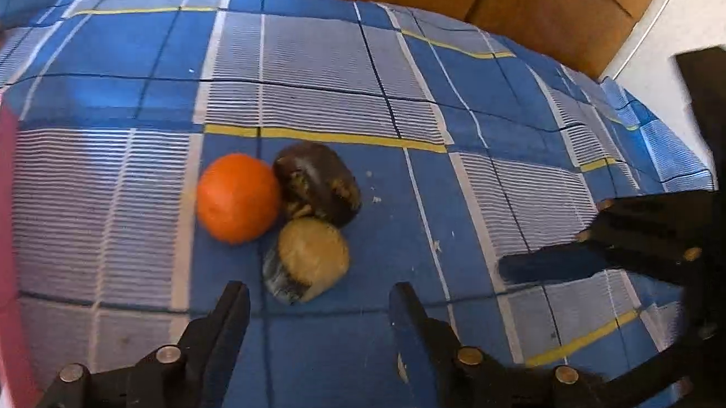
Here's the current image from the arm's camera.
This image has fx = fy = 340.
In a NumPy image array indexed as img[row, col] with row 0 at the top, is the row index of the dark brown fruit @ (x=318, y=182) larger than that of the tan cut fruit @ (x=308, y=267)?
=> no
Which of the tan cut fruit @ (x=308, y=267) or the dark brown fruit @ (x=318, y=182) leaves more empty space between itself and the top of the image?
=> the tan cut fruit
